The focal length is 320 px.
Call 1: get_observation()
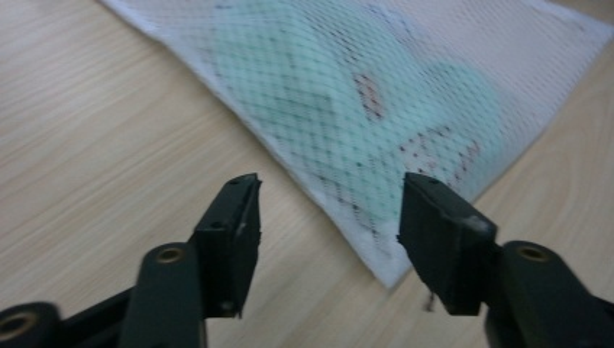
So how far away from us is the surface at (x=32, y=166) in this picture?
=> 16.3 cm
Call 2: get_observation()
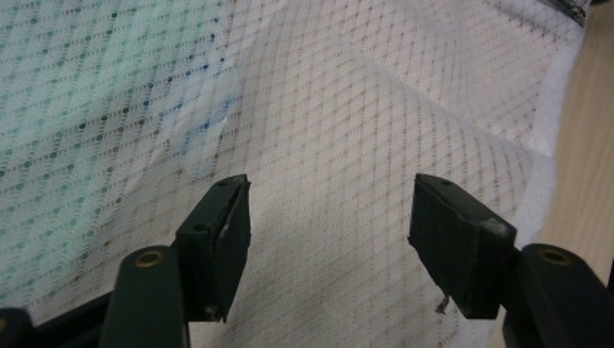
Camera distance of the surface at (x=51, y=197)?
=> 12.8 cm
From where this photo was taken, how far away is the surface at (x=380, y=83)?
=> 16.7 cm
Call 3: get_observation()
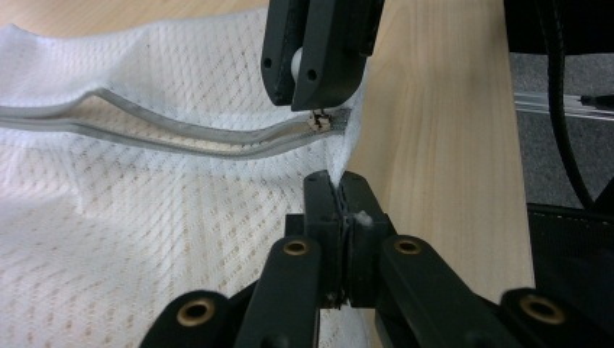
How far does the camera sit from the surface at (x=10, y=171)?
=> 15.9 cm
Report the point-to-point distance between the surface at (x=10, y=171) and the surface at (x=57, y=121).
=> 3.4 cm
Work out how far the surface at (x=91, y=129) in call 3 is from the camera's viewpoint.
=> 16.6 cm
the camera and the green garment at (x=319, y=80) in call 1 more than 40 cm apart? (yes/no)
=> no
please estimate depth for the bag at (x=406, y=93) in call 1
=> 20.4 cm
